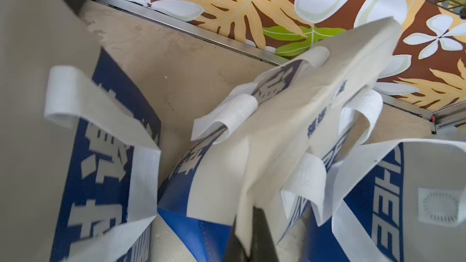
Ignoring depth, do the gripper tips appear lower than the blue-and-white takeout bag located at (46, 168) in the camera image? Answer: yes
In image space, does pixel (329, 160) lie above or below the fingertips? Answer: above
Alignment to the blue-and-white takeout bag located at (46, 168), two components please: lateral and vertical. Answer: left: 4.0 inches, then up: 0.4 inches
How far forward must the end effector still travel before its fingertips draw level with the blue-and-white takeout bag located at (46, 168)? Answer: approximately 0.8 inches
